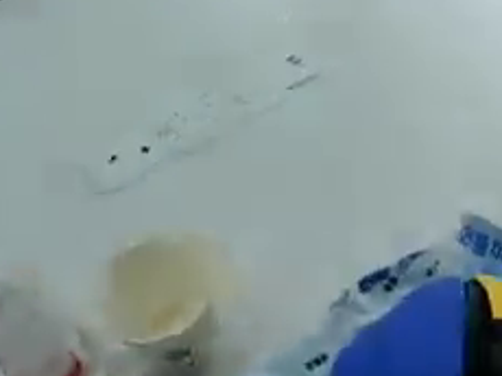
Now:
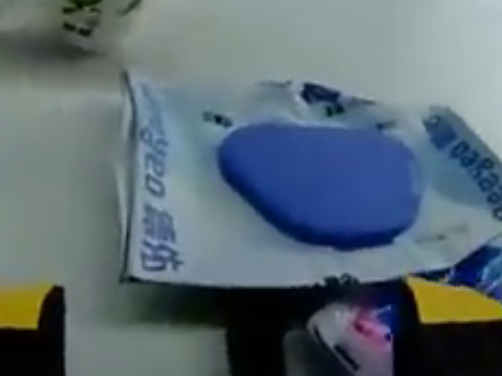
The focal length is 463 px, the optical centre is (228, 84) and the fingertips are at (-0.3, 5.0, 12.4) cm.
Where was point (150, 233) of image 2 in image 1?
out of view
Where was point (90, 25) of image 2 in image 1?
[192, 360]
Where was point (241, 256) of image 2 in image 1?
out of view
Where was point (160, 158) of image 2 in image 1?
out of view
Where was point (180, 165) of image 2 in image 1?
out of view
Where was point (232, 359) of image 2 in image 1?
out of view
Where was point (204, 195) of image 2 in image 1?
out of view
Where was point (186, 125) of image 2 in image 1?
out of view
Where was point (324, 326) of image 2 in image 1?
out of view
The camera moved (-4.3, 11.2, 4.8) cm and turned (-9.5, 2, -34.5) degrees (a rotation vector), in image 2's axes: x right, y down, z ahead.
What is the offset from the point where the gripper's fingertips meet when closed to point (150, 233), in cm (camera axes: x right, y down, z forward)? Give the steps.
Same point in image 1: out of view, so can't triangulate
Depth ≈ 15.7 cm
Right of the camera ≈ -2.8 cm
Down from the camera ≈ 5.3 cm
From the fingertips = (right, down, depth) - fingertips = (-2.8, 5.3, 15.7) - (-0.3, 5.0, 12.4) = (-2.5, 0.3, 3.3) cm
Is that point where the fingertips would close? no
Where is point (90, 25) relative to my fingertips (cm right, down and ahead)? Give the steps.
Same point in image 1: (192, 360)
Lens distortion: too large to triangulate
Depth ≈ 21.7 cm
Right of the camera ≈ -6.7 cm
Down from the camera ≈ -2.9 cm
From the fingertips = (right, down, depth) - fingertips = (-6.7, -2.9, 21.7) - (-0.3, 5.0, 12.4) = (-6.4, -7.9, 9.3) cm
Is that point where the fingertips would close? no
